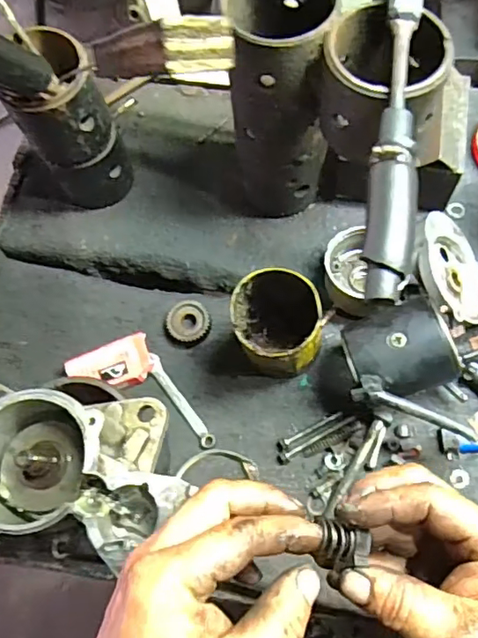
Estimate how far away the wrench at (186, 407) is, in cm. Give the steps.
Edge pixels: (150, 355), (214, 447)
True size across the line of sight ≈ 11.1 cm
Size in pixels = sqrt((214 - 150)^2 + (447 - 355)^2) = 112 px
Focal length ≈ 560 px
Distance from the camera = focal length * true size / size in pixels = 560 * 11.1 / 112 = 55.5 cm
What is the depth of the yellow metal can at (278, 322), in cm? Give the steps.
Edge pixels: (278, 267), (278, 378)
True size across the line of sight ≈ 10.1 cm
Size in pixels = 378 - 267 = 111 px
Distance from the camera = focal length * true size / size in pixels = 560 * 10.1 / 111 = 51.0 cm
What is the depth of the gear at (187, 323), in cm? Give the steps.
Edge pixels: (164, 323), (211, 323)
True size across the line of sight ≈ 4.9 cm
Size in pixels = 211 - 164 = 47 px
Distance from the camera = focal length * true size / size in pixels = 560 * 4.9 / 47 = 58.4 cm
